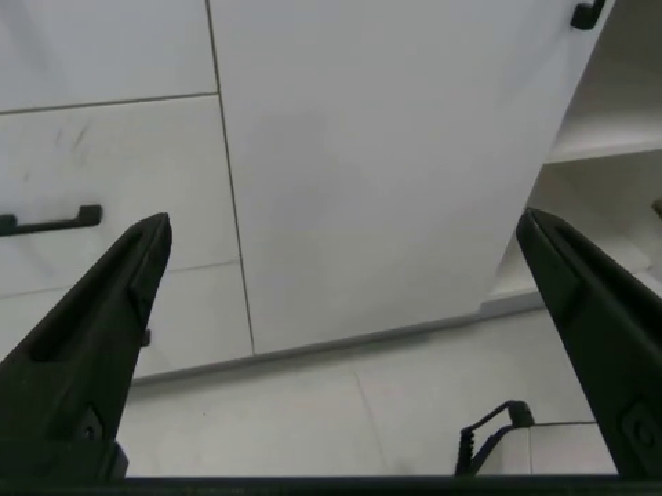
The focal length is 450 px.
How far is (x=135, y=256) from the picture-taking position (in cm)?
10.3

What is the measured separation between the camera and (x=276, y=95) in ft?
1.373

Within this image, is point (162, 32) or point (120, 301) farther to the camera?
point (162, 32)

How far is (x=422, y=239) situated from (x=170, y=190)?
12.93 inches

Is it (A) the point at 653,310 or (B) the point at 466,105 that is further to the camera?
(B) the point at 466,105

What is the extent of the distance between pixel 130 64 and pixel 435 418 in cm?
66.8

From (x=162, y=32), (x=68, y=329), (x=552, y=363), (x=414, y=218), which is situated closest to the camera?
(x=68, y=329)

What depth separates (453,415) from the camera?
75.2cm

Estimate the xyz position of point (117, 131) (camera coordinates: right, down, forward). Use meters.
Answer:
(-0.191, -0.105, 0.399)

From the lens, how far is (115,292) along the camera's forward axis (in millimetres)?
93

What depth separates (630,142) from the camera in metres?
0.623

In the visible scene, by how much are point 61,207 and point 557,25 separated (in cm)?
52.0

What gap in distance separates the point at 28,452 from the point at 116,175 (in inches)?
16.24

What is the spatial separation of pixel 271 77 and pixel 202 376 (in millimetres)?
549

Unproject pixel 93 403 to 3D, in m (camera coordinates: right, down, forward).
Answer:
(-0.043, 0.028, 0.079)

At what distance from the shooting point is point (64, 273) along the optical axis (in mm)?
487

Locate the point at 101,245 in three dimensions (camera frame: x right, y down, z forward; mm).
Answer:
(-246, -2, 476)

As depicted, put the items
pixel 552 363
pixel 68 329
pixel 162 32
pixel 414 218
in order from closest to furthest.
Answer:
pixel 68 329
pixel 162 32
pixel 414 218
pixel 552 363

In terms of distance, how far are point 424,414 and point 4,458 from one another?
29.94 inches

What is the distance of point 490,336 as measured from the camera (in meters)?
0.863

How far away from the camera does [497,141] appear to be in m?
0.529

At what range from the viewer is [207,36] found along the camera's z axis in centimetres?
36.7

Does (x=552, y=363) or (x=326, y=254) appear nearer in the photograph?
(x=326, y=254)
